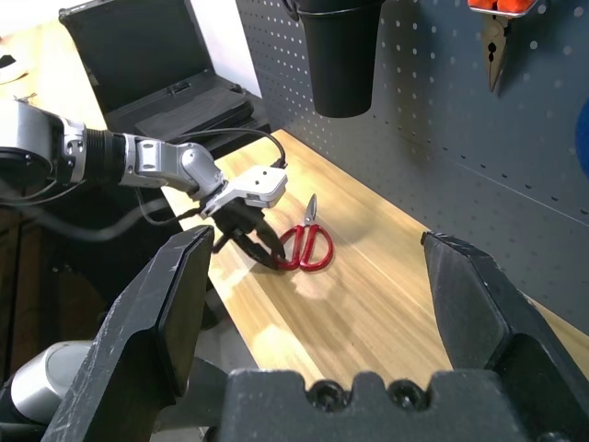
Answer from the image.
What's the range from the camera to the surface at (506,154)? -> 13.3 inches
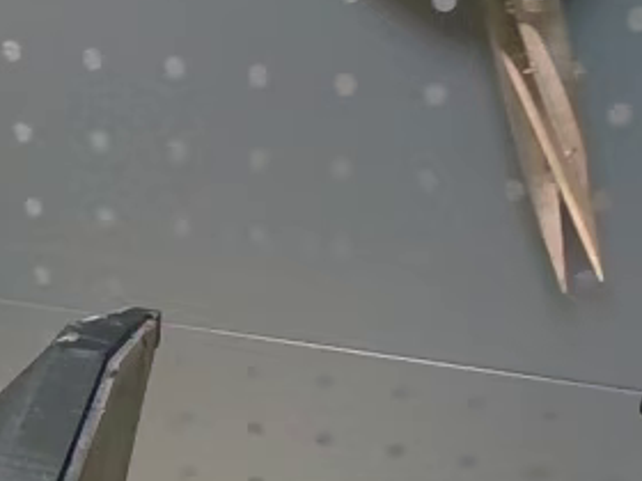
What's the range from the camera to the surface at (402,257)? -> 10.2 inches
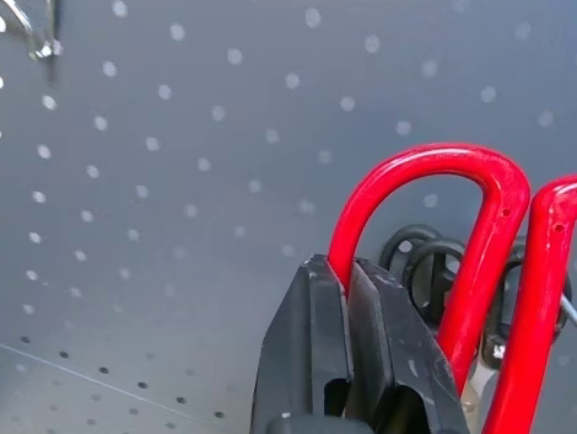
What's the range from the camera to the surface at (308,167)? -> 7.8 inches
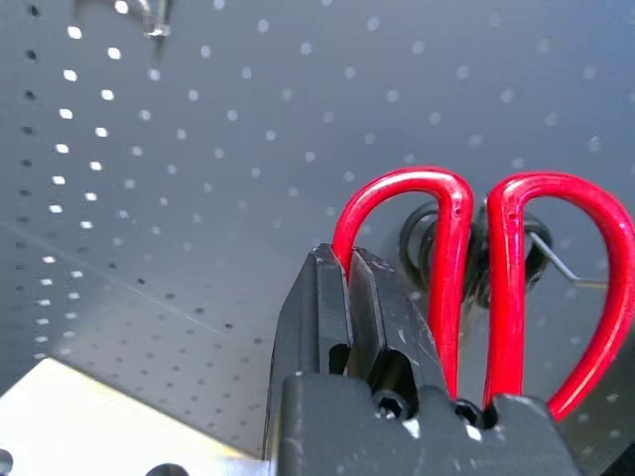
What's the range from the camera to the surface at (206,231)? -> 9.6 inches
